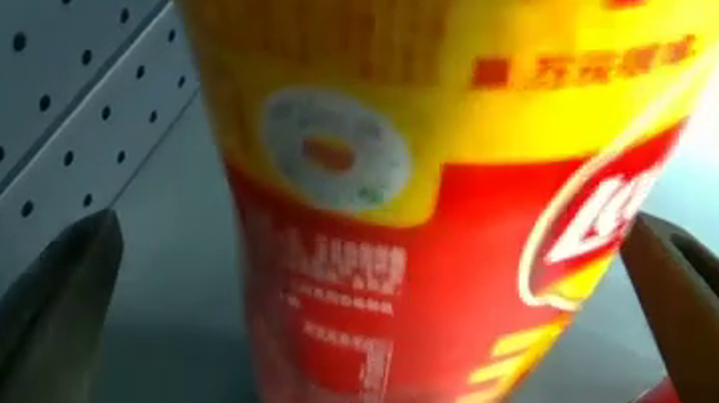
1. What's the distance between the surface at (80, 72) and the surface at (270, 108)? [centimetres]
Looks like 19.5 centimetres.
2. What's the range from the camera to the surface at (110, 60)? [centimetres]
It's 25.2 centimetres away.
3. What is the depth value of the surface at (270, 108)? [centimetres]
Close to 7.0 centimetres.
